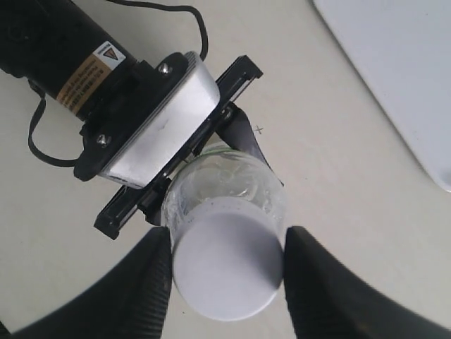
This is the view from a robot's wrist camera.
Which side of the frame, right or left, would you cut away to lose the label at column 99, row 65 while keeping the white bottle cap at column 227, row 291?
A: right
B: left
B
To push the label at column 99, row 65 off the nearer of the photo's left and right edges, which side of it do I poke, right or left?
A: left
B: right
B
